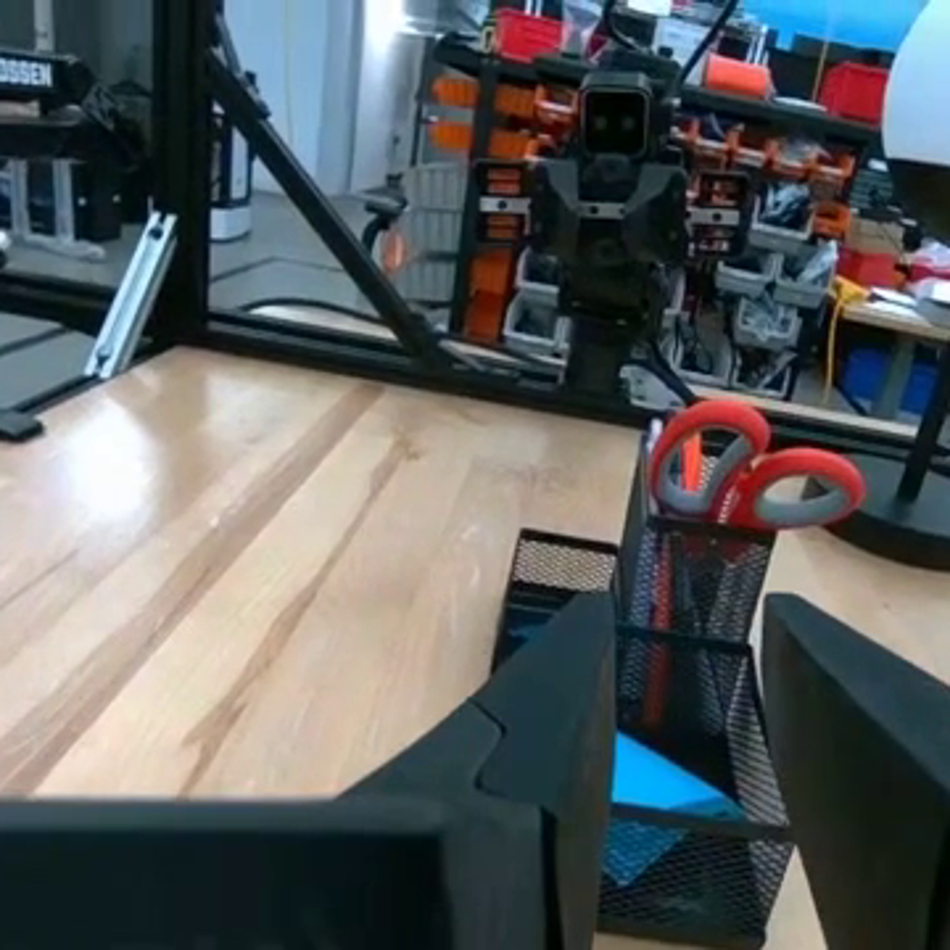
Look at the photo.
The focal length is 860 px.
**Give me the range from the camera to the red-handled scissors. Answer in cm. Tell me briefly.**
In camera coordinates, the red-handled scissors has a depth of 30.8cm.

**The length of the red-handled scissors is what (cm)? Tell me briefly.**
Judging from the image, the red-handled scissors is about 8.3cm long.

